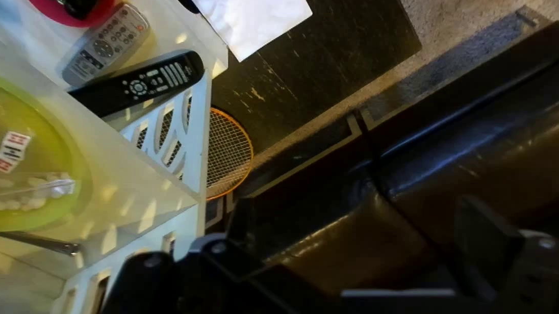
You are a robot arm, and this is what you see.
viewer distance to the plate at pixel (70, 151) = 14 inches.
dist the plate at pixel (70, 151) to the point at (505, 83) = 41 inches.
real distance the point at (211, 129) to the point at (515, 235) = 30 inches.
